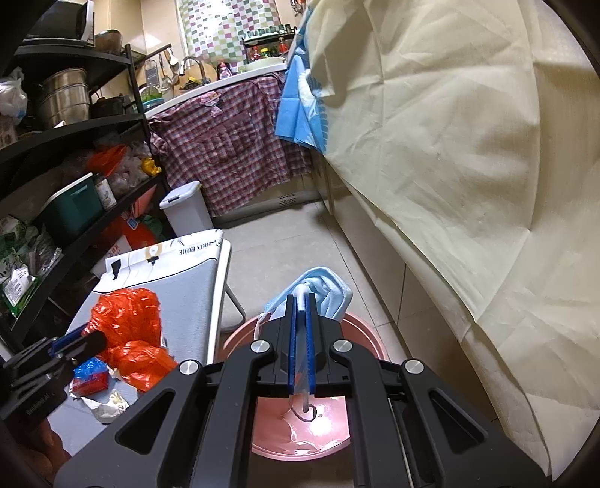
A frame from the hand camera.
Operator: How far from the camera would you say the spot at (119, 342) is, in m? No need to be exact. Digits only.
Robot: 0.13
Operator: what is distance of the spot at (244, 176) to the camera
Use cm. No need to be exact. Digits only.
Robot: 117
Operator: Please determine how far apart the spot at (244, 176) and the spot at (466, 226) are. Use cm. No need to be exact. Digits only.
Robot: 118
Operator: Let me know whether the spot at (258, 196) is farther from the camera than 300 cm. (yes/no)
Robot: No.
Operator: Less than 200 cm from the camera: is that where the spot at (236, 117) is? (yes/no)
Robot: Yes.
